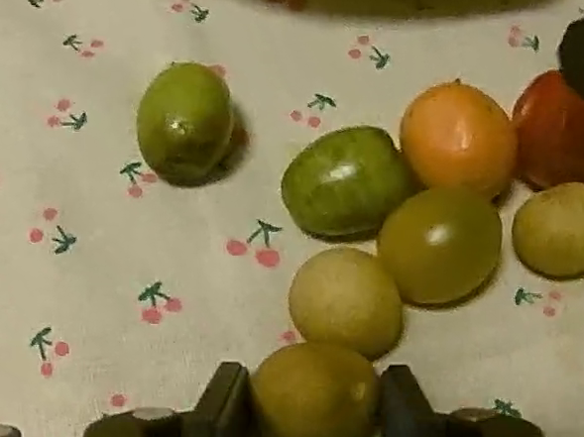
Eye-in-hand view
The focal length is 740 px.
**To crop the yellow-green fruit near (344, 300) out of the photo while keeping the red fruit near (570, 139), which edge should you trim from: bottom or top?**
Bottom

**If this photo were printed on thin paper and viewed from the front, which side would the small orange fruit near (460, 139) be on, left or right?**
Right

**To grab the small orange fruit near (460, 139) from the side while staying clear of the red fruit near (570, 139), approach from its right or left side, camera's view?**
Left

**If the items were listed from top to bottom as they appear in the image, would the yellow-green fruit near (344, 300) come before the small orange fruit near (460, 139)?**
No

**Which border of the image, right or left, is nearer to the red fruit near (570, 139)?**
Right

